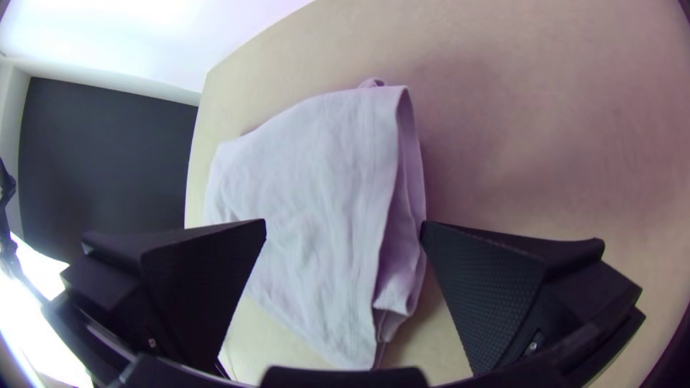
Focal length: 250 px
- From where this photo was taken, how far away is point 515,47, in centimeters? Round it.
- I'd say 11cm.
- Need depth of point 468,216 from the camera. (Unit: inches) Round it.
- Approximately 5in.
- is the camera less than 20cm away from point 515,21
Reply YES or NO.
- YES
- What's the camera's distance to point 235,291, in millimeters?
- I'd say 75mm.
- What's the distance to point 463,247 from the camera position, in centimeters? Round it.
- About 7cm from the camera.
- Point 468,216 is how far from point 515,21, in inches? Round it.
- Roughly 5in.
